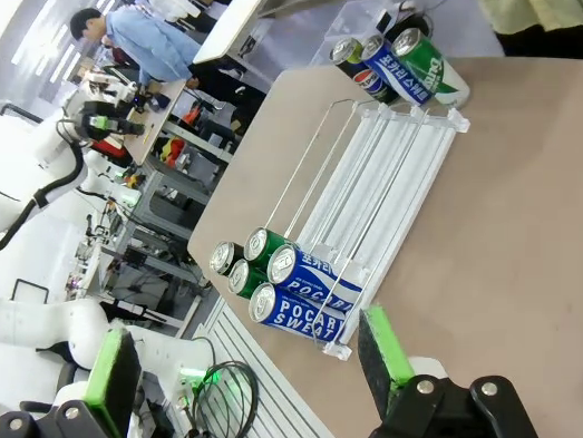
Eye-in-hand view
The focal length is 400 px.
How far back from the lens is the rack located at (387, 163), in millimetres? 626
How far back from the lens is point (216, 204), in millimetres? 1100
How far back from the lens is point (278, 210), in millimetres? 837
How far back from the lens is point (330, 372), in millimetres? 548
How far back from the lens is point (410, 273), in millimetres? 518
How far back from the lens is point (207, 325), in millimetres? 1163
